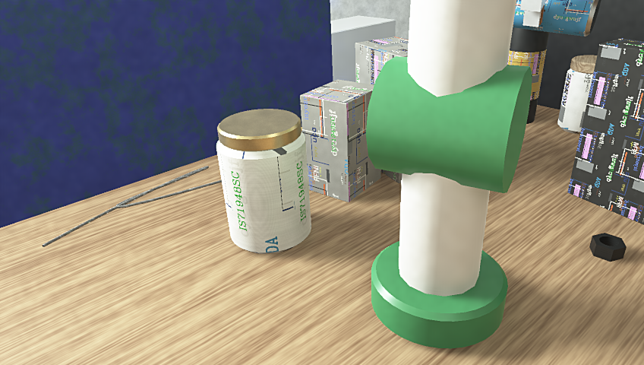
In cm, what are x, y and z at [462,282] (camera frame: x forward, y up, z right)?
(36.0, -7.6, 10.6)

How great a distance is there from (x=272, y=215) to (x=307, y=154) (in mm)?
140

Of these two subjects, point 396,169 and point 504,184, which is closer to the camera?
point 504,184

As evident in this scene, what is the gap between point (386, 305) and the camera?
0.371m

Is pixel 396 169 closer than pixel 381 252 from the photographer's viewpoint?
Yes

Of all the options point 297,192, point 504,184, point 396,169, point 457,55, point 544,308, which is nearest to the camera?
point 457,55

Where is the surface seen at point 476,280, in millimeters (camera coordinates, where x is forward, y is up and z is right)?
(377, -78, 123)

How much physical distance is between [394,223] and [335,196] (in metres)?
0.088

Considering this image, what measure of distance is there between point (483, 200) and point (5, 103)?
80.7cm

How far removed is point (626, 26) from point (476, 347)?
777 millimetres

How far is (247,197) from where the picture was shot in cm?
44.8

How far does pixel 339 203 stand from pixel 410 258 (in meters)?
0.211

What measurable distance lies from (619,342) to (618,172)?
8.48 inches

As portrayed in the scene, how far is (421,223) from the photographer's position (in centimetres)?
34.4

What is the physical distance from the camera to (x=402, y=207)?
0.358 meters

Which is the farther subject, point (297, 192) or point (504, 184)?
point (297, 192)

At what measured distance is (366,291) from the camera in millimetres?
425

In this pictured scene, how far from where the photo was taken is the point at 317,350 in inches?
14.47

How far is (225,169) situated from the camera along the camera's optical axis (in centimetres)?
44.9

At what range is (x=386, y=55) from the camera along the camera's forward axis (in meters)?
0.558

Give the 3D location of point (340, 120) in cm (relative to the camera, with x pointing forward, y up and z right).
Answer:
(52.5, 6.9, 2.1)

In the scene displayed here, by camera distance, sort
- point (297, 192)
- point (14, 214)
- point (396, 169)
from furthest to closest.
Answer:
point (14, 214)
point (297, 192)
point (396, 169)

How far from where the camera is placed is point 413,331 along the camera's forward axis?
0.360 metres
